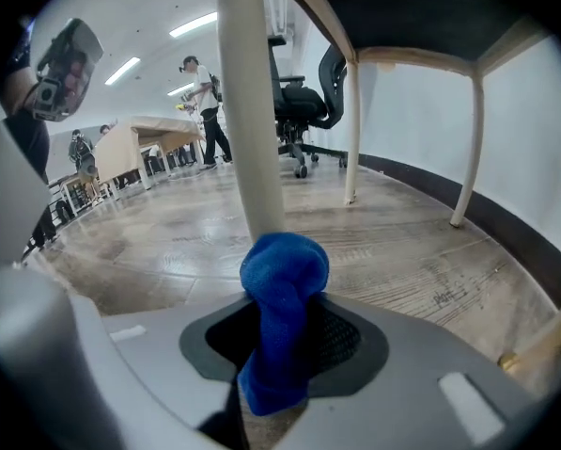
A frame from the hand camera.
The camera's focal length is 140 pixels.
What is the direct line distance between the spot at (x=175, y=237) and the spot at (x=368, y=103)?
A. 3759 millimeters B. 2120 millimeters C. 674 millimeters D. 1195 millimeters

D

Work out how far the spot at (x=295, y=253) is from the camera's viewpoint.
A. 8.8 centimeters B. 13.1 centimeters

A

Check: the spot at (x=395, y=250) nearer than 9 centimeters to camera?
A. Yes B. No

B

